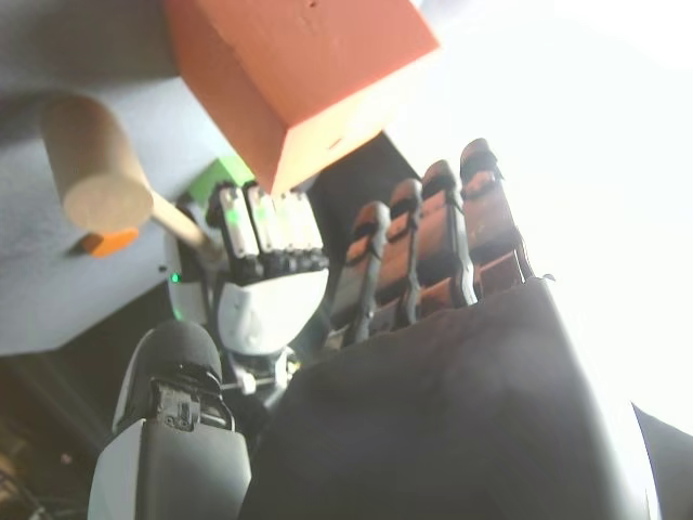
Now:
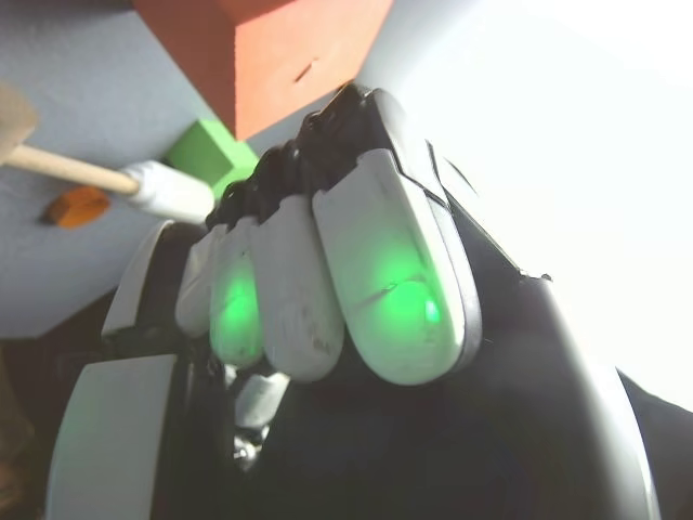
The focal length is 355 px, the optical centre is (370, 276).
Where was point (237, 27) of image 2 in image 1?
[289, 129]
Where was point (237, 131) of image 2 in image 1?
[273, 191]
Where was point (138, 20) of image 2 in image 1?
[181, 83]
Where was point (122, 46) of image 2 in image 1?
[166, 105]
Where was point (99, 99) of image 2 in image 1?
[139, 148]
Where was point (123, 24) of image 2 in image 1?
[170, 88]
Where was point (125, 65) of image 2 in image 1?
[165, 120]
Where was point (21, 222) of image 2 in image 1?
[56, 254]
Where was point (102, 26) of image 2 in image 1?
[150, 92]
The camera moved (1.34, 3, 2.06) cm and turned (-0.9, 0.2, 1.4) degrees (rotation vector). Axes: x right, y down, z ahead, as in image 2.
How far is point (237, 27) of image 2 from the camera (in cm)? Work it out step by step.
Same point in image 1: (289, 129)
Lens distortion: small
Corrected for the turn = (289, 129) rotated by (0.9, -0.2, -1.4) degrees = (283, 124)
Shift in y = 124 − 27 = 97 px
Pixels from centre = 124 − 276 = -152 px
Depth = (focal length × move down − pixels from centre × move ahead) ÷ shift = (355 × 3 − (-152) × 2.06) ÷ 97 = (1065 − (-313.12)) ÷ 97 = 1378.12 ÷ 97 = 14.2 cm
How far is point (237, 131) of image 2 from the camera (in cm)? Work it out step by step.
Same point in image 1: (273, 191)
Lens distortion: small
Corrected for the turn = (273, 191) rotated by (0.9, -0.2, -1.4) degrees = (269, 187)
Shift in y = 187 − 131 = 56 px
Pixels from centre = 187 − 276 = -89 px
Depth = (focal length × move down − pixels from centre × move ahead) ÷ shift = (355 × 3 − (-89) × 2.06) ÷ 56 = (1065 − (-183.34)) ÷ 56 = 1248.34 ÷ 56 = 22.3 cm
